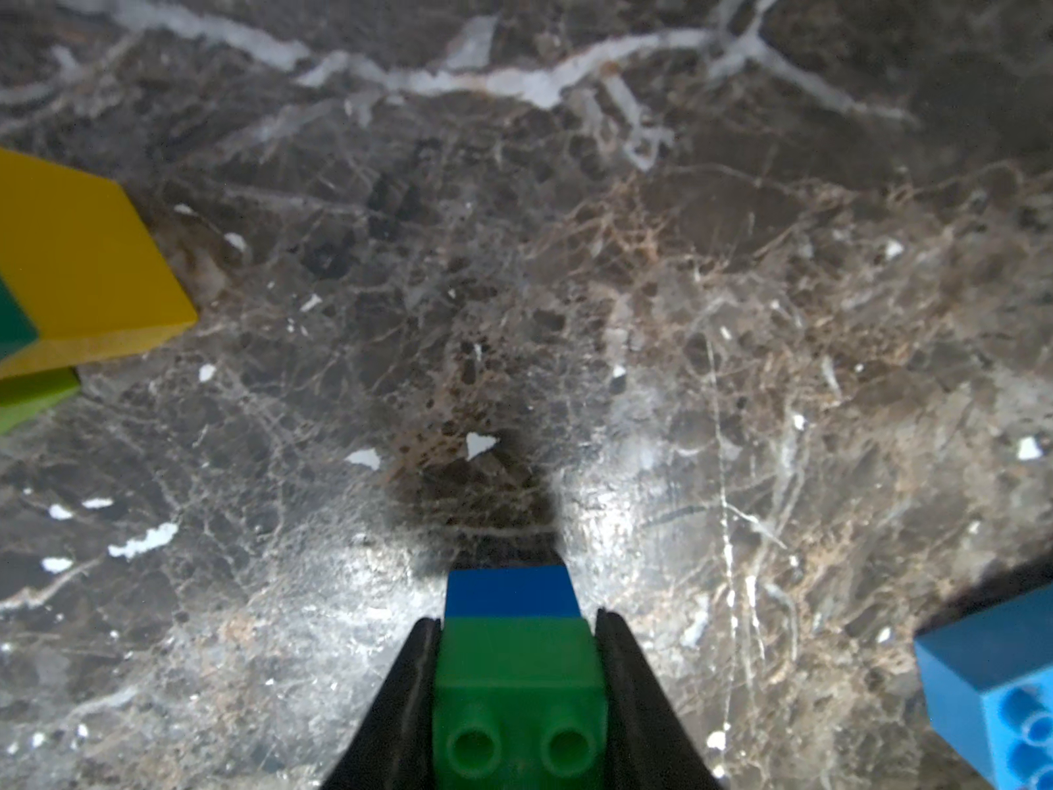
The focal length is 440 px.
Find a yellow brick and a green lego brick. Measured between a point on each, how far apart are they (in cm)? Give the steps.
Yellow brick: pixel (52, 220), depth ≈ 7.5 cm
Green lego brick: pixel (521, 689), depth ≈ 7.2 cm
Difference in the image plane ≈ 10.8 cm
Depth difference = 7.5 − 7.2 = 0.3 cm
Straight-line distance = √(difference in the image plane² + depth difference²) = √(10.8² + 0.3²) = 10.8 cm
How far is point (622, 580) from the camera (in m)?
0.121
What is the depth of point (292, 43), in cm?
9.3
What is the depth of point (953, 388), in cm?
11.7
